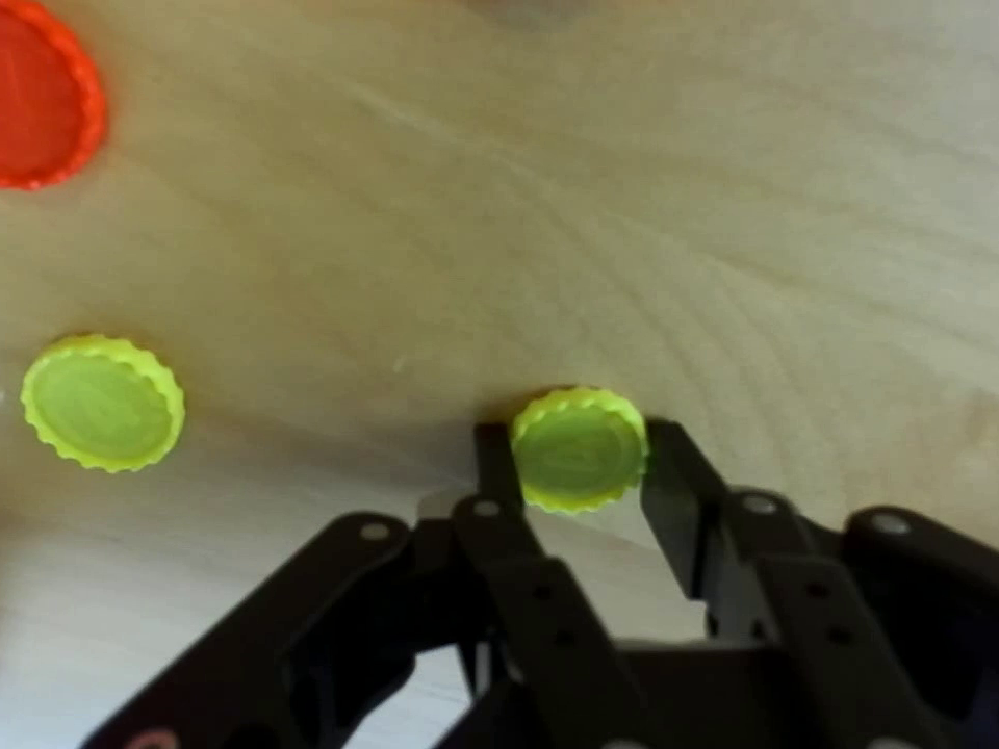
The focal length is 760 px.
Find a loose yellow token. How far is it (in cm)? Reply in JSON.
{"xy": [102, 405], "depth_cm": 15.9}
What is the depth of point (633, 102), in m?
0.132
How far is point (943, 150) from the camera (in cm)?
13.7
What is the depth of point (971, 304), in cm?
15.4
